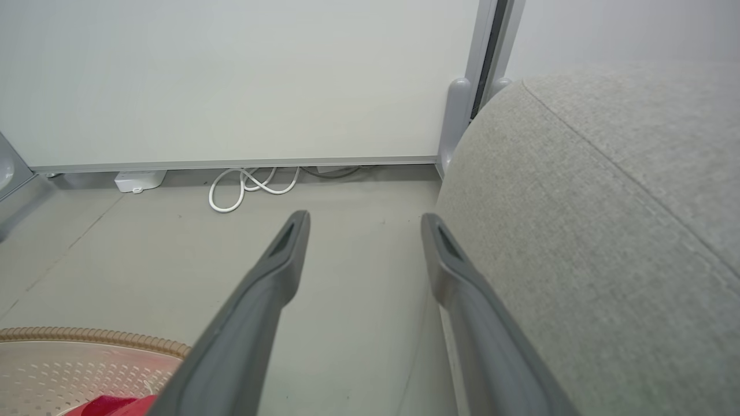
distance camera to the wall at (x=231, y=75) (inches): 19.4
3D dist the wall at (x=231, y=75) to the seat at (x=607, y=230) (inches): 22.1
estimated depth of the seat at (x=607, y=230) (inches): 4.6
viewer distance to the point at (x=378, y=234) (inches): 21.6
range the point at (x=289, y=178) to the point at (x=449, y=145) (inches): 14.8
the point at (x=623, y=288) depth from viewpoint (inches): 4.0
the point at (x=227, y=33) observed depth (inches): 17.7
